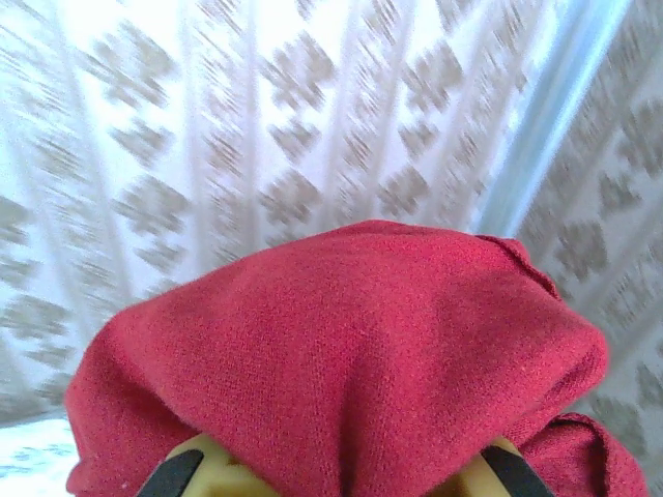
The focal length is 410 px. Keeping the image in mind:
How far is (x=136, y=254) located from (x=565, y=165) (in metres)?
0.488

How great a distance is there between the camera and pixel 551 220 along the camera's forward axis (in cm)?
48.5

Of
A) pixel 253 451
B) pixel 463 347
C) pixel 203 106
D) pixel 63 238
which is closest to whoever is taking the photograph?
pixel 253 451

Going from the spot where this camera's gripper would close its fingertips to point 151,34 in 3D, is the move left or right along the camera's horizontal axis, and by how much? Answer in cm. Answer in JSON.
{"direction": "left", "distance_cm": 14.5}

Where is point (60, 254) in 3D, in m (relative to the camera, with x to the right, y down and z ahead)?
(-0.276, 0.006, 0.404)

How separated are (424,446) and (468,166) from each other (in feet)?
1.583

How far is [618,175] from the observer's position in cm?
40.1

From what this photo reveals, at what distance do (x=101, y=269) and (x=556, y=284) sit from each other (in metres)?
0.521

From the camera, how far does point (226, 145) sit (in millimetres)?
389

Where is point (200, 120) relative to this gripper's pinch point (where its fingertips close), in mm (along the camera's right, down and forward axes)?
(-123, -152, 273)

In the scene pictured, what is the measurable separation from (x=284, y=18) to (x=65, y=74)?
17.9 cm

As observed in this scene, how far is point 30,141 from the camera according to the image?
334 millimetres

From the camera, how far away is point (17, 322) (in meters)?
0.437

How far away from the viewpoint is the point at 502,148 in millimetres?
501

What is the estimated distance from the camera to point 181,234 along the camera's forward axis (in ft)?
1.425

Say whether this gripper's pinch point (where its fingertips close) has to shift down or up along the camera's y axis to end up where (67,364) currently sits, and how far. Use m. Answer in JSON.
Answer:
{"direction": "down", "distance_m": 0.109}

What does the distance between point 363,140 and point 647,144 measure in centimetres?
26.9

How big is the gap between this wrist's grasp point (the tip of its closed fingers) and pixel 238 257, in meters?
0.401

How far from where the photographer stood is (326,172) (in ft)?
1.455

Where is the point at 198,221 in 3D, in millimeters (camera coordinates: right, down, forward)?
(-145, -29, 431)

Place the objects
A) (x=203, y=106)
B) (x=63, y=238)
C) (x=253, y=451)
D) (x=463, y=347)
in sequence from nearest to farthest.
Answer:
(x=253, y=451), (x=463, y=347), (x=203, y=106), (x=63, y=238)

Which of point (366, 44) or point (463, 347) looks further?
point (366, 44)

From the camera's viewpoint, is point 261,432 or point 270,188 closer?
point 261,432

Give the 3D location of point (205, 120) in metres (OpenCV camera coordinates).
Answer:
(-0.118, -0.117, 0.368)

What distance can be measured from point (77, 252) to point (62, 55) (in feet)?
0.628

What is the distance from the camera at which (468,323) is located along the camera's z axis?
9.6 centimetres

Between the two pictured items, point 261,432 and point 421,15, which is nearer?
point 261,432
